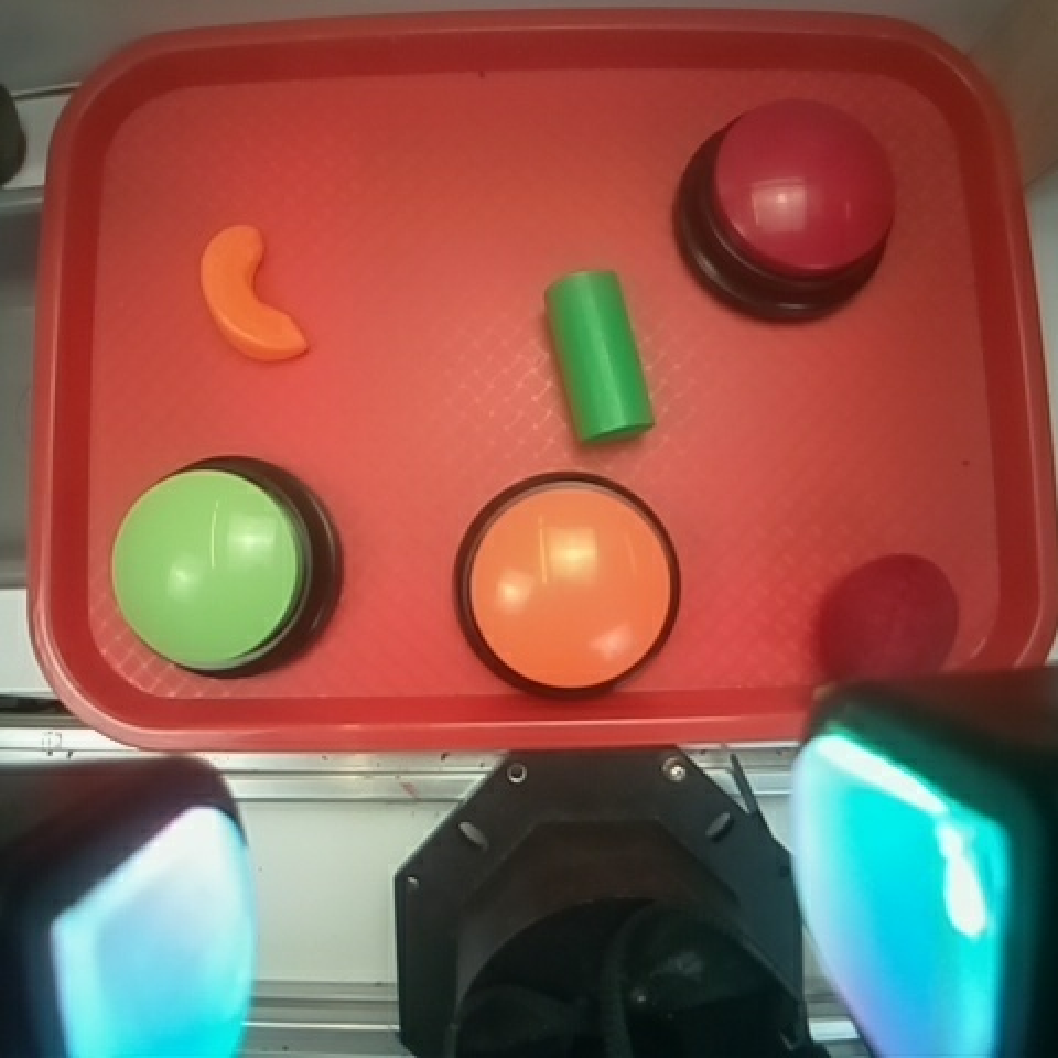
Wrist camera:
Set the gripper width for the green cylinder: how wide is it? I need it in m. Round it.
Roughly 0.03 m

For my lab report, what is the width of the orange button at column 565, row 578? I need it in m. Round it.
Roughly 0.08 m

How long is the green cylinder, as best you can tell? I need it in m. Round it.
Roughly 0.07 m

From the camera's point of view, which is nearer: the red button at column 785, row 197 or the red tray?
The red button

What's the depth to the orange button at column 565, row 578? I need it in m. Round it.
Roughly 0.27 m

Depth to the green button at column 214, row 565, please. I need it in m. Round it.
Roughly 0.28 m

